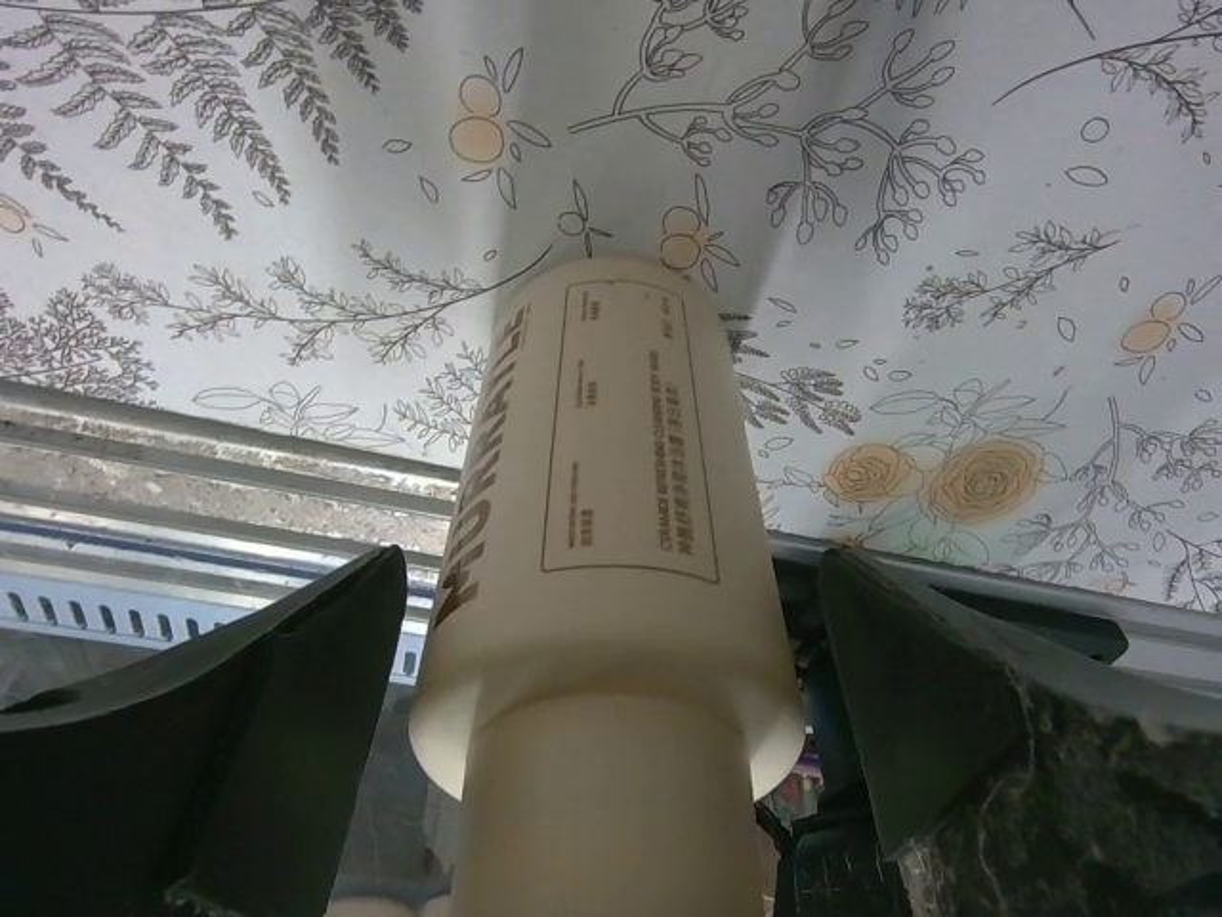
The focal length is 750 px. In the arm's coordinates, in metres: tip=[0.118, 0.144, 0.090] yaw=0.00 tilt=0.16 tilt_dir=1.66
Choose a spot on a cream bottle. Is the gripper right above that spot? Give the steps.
Cream bottle: at (608, 711)
Going straight down, the gripper lands at: (621, 335)
Error right in the picture ~ 0.000 m
Error up in the picture ~ 0.015 m (measured parallel to the ground, though from here the point appears below the landing spot)
Picture right, in the arm's axes = (cos(yaw), sin(yaw)) = (cos(0.00), sin(0.00)) = (1.000, 0.000)
Picture up, in the arm's axes = (-sin(yaw), cos(yaw)) = (0.000, 1.000)
Move = error right * picture right + error up * picture up = 0.000 * (1.000, 0.000) + 0.015 * (0.000, 1.000) = (0.000, 0.015) m
New position = tip + move = (0.118, 0.144) + (0.000, 0.015) = (0.118, 0.159) m
Length of the move = sqrt(0.000**2 + 0.015**2) = 0.015 m
Lined up (within 0.02 m)? 0.015 < 0.02, so yes
